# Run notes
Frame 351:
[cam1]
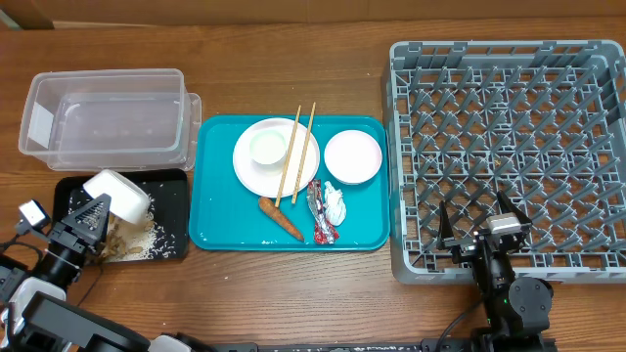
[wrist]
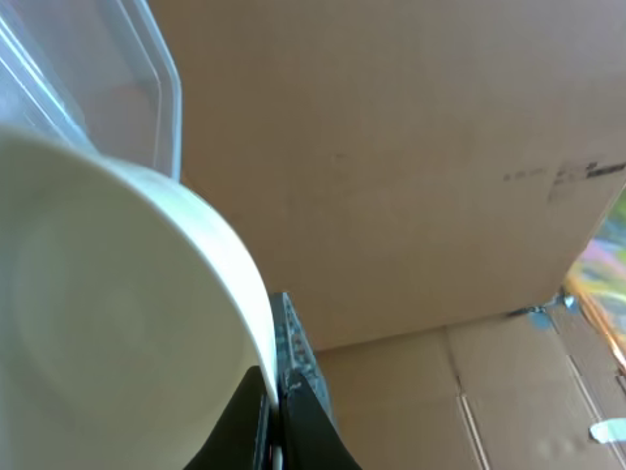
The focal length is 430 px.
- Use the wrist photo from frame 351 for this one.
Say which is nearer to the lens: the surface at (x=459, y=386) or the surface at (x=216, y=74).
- The surface at (x=216, y=74) is in front.
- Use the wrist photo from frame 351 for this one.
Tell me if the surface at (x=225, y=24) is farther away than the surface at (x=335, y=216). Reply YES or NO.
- NO
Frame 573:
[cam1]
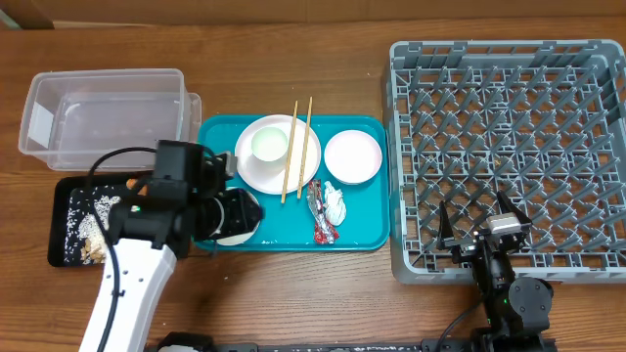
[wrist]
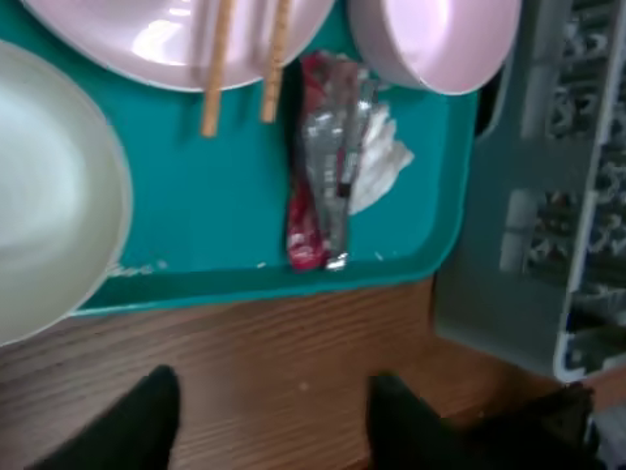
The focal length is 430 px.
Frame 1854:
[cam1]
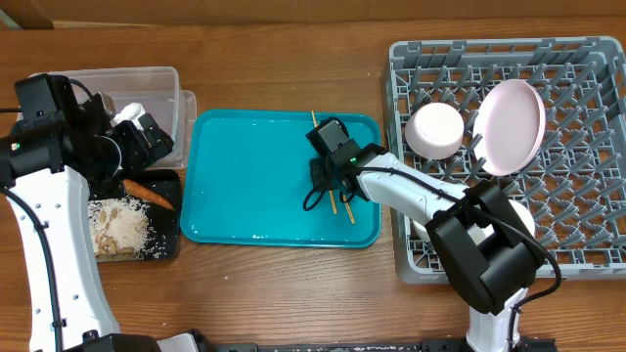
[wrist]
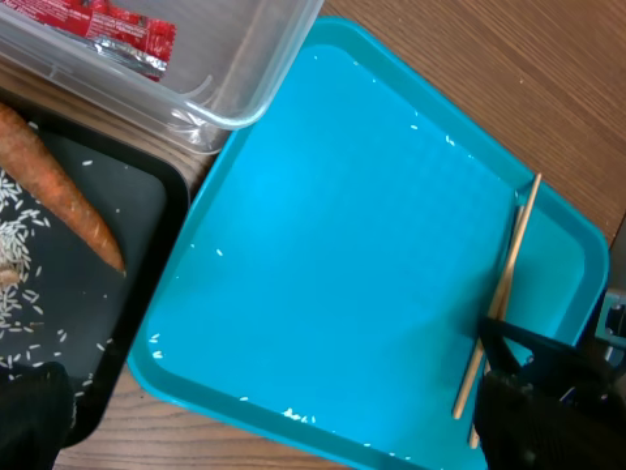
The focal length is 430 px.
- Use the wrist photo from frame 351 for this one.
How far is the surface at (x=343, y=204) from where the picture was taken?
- I'd say 78.6 cm.
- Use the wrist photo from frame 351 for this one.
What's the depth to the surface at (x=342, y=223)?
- I'd say 82.5 cm.
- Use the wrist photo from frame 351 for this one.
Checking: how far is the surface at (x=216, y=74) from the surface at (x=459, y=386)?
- Estimated: 104.9 cm.
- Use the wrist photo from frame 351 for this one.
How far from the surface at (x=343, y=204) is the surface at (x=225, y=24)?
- About 38.1 cm, straight-line.
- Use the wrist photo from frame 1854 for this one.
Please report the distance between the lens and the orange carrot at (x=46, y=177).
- Close to 23.3 cm.
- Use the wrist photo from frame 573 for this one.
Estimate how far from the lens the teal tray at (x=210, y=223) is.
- About 24.9 cm from the camera.
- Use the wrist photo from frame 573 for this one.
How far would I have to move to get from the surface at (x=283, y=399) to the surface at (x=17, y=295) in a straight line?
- Somewhere around 19.3 cm.
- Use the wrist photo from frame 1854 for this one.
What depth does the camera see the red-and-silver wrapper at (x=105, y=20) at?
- The camera is 21.3 cm from the red-and-silver wrapper at (x=105, y=20).
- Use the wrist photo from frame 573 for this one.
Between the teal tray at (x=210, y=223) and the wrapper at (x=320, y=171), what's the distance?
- My estimate is 7.2 cm.
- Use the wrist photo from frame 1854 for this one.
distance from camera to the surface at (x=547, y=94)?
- It's roughly 41.5 cm from the lens.
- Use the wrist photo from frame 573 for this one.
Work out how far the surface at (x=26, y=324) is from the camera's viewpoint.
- Close to 16.8 cm.
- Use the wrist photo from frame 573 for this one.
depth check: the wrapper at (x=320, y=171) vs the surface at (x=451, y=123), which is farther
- Looks like the surface at (x=451, y=123).
